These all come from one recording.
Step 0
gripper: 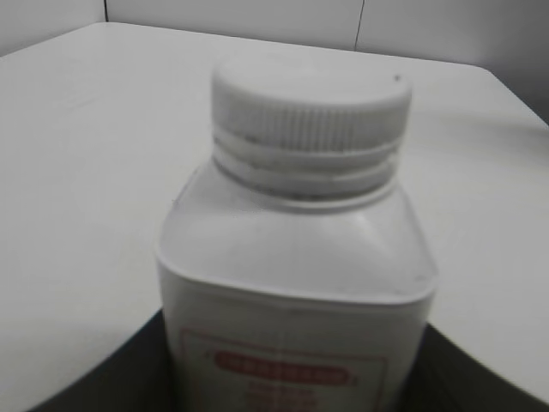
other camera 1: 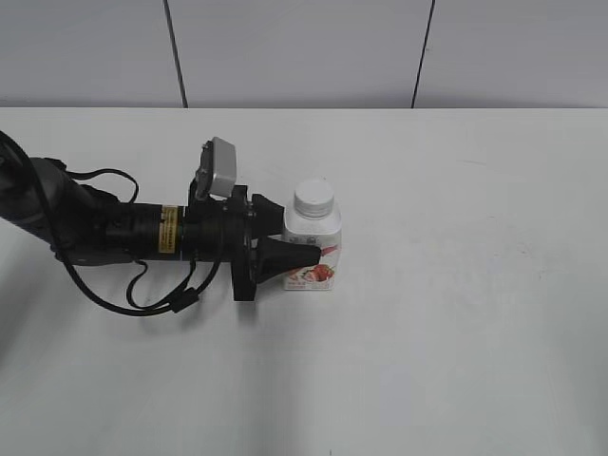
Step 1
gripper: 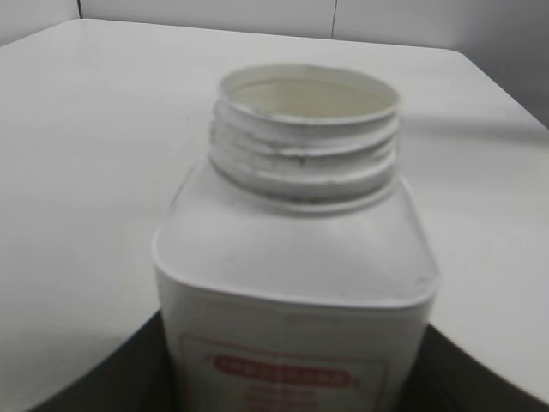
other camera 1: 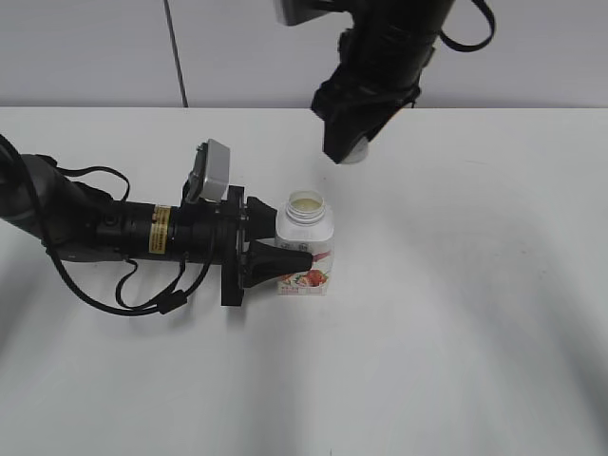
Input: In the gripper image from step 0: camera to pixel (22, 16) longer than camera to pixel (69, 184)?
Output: Yes.
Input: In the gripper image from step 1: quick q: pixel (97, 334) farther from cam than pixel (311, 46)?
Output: No.
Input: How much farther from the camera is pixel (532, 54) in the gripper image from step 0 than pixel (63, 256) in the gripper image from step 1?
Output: 14.8 inches.
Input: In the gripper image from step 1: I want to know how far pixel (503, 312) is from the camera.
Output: 8.5 inches.
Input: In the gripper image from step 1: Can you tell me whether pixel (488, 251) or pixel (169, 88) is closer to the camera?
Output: Pixel (488, 251).
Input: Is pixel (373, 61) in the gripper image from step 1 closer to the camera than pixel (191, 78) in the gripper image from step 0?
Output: No.
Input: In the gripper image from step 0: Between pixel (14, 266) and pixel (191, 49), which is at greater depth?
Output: Pixel (191, 49).
